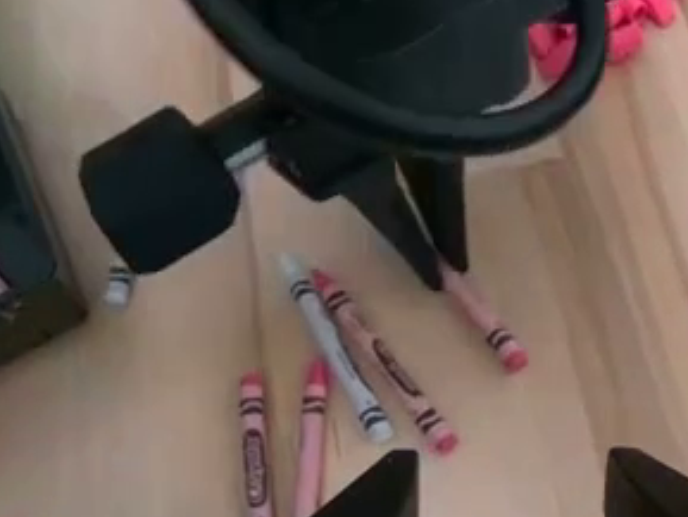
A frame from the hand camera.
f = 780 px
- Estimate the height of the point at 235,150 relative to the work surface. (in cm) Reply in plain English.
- It's 7.9 centimetres up.
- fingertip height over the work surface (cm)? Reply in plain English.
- The drop is 16.5 centimetres.
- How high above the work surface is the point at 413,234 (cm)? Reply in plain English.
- Its height is 2.2 centimetres.
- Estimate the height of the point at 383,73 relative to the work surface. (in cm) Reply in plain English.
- It's 12.7 centimetres up.
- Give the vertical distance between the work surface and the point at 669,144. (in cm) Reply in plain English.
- It's 0.0 centimetres up.
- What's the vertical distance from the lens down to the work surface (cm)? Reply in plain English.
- The camera is at 27.4 centimetres.
